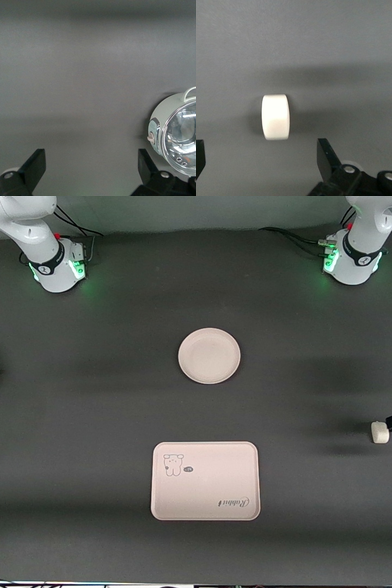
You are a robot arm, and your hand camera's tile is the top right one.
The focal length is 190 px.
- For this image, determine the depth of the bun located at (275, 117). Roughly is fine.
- 10in from the camera.
